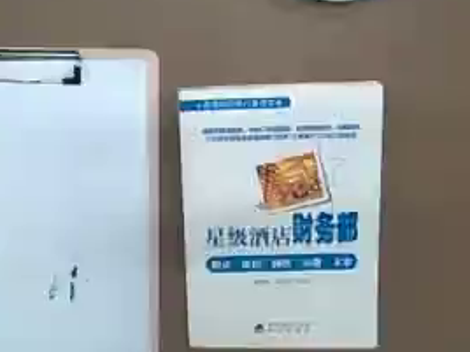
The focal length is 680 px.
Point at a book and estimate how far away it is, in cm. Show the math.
Position in the image: (279, 160)
Endpoints: (281, 86), (281, 347)
Apparent size = 347 − 86 = 261 px
Actual size ≈ 24.1 cm
Distance = focal length × actual size ÷ apparent size = 680 × 24.1 ÷ 261 = 62.8 cm
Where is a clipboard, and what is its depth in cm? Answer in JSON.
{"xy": [28, 147], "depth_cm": 58.3}
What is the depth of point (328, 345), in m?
0.628
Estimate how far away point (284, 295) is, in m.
0.611
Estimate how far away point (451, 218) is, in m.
0.606
